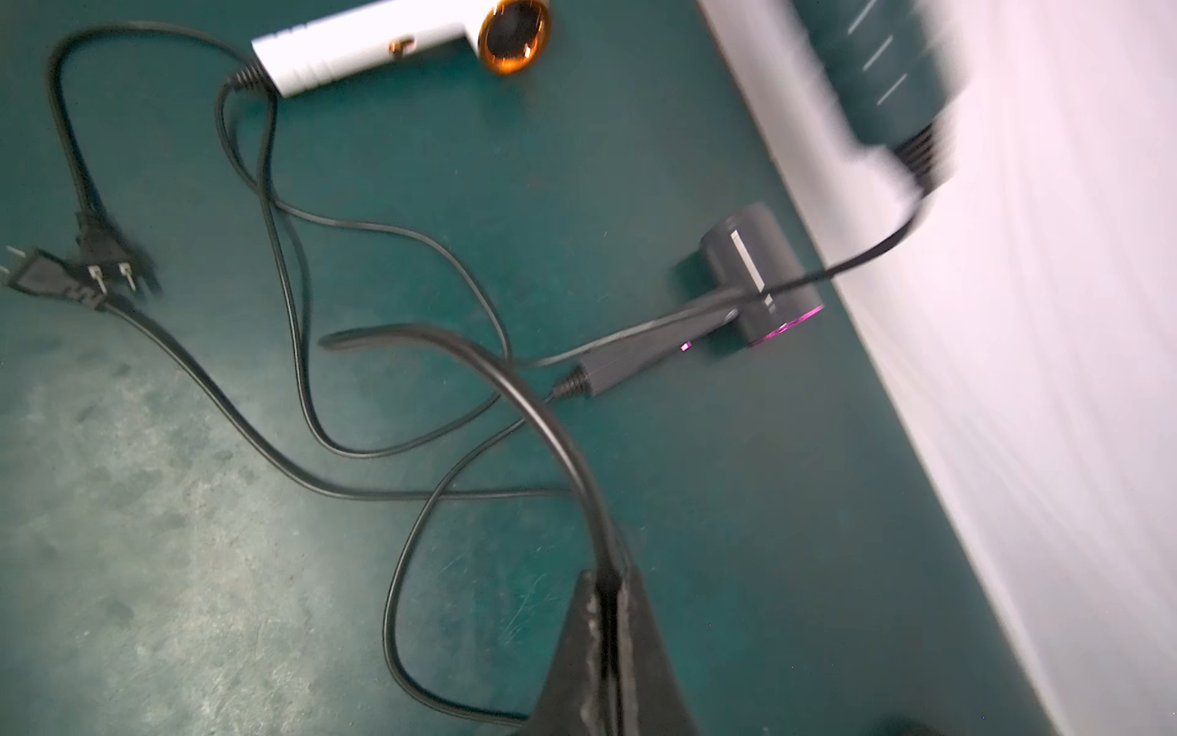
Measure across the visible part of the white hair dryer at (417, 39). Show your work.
True size ≈ 24.5 cm
Opposite edges: (257, 56), (550, 26)
Size in pixels = √((550 − 257)² + (56 − 26)²) = 295 px
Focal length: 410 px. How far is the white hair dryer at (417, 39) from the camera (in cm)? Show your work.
Depth = focal length × true size / size in pixels = 410 × 24.5 / 295 = 34.1 cm
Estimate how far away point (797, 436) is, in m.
0.432
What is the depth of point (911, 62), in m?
0.122
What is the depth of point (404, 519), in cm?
30.1
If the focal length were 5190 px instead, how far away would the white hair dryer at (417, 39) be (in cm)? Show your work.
Depth = focal length × true size / size in pixels = 5190 × 24.5 / 295 = 431.0 cm
